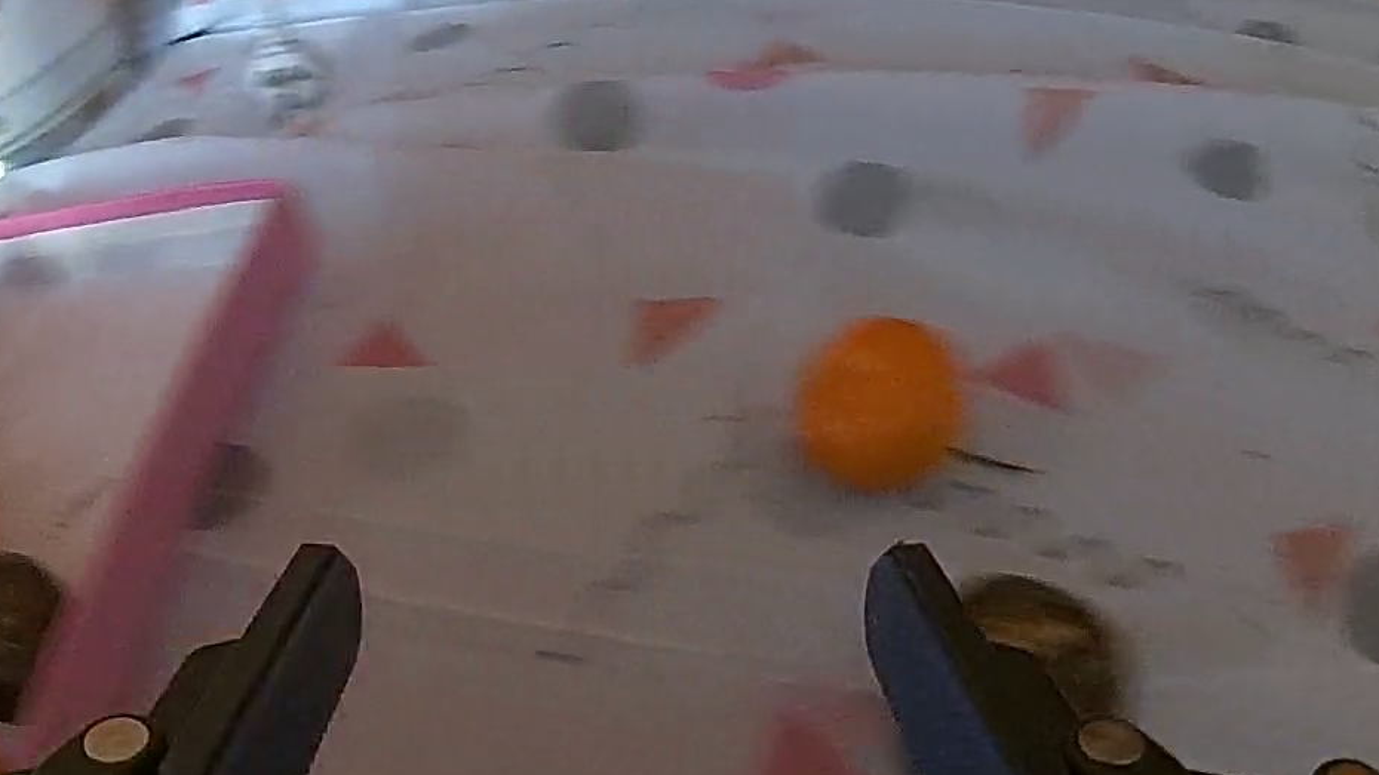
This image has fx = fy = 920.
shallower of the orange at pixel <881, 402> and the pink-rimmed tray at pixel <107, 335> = The orange.
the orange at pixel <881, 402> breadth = 1.5 inches.
